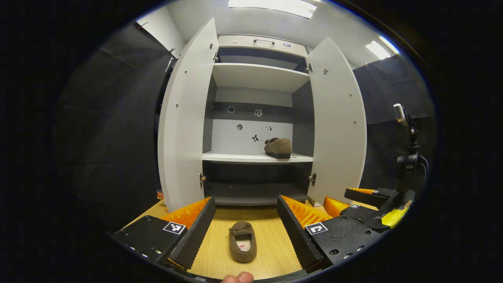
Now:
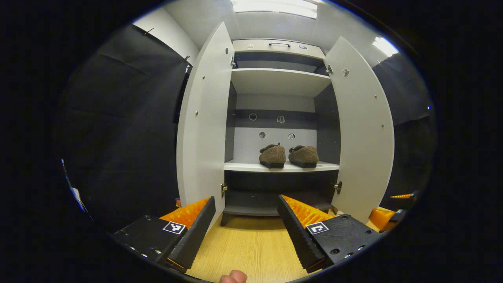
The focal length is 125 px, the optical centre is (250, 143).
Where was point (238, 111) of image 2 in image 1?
[217, 103]
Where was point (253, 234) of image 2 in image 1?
[233, 223]
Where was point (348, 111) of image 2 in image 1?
[323, 105]
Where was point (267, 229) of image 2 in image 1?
[246, 219]
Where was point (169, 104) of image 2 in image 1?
[151, 96]
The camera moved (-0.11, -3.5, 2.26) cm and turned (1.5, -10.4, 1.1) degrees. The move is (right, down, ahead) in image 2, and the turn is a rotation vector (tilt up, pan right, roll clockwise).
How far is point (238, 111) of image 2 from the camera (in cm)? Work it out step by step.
Same point in image 1: (217, 103)
Lens distortion: too large to triangulate
Estimated depth ~ 68.8 cm
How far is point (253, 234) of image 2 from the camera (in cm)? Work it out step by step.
Same point in image 1: (233, 223)
Lens distortion: too large to triangulate
Estimated depth ~ 38.3 cm
